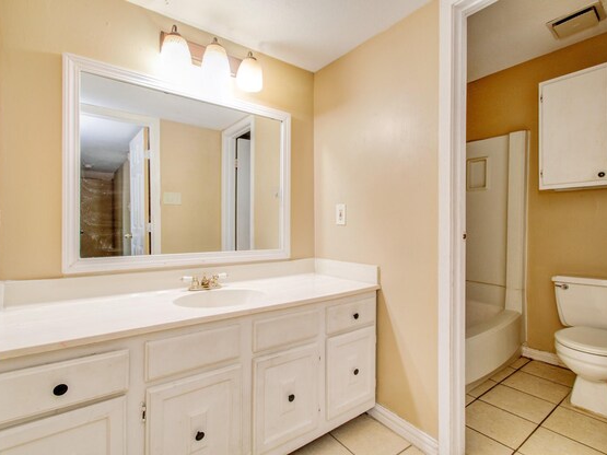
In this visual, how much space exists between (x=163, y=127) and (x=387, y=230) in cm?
130

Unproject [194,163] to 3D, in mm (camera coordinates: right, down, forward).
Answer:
(-603, -353, 1714)

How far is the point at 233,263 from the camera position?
180 centimetres

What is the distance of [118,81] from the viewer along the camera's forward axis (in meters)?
1.47

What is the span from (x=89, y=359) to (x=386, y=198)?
1.45 metres

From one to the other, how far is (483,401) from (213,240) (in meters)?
1.89

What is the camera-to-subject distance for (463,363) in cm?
144

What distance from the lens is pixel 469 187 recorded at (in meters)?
2.71

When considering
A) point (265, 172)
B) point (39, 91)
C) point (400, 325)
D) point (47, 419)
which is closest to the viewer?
point (47, 419)

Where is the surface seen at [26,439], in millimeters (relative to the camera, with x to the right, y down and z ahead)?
(-772, 590, 870)

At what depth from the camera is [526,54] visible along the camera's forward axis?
226 centimetres

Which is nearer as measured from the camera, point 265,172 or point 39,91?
point 39,91

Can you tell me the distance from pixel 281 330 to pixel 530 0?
214cm

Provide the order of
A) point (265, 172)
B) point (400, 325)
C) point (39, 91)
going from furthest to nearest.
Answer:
point (265, 172), point (400, 325), point (39, 91)

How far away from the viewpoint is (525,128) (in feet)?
7.93

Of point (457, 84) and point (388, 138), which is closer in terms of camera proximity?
point (457, 84)

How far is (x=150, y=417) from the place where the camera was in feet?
3.44

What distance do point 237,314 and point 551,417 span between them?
6.10 feet

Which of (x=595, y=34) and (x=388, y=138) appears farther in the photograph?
(x=595, y=34)

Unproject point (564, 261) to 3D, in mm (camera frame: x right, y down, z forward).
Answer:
(1876, 247, 2234)

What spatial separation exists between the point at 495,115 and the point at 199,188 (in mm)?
2448

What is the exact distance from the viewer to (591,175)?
197 centimetres

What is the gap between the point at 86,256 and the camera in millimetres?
1379
